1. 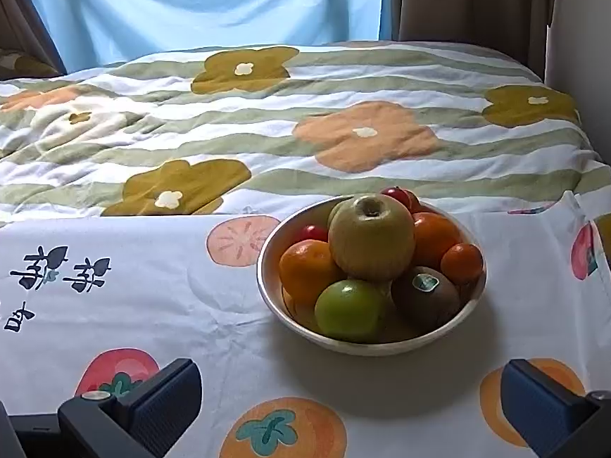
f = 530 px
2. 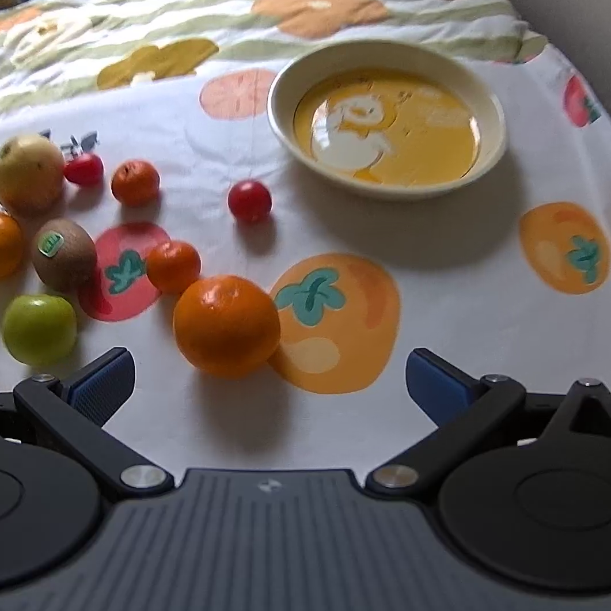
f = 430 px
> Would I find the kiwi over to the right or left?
Left
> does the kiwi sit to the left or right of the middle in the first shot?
Right
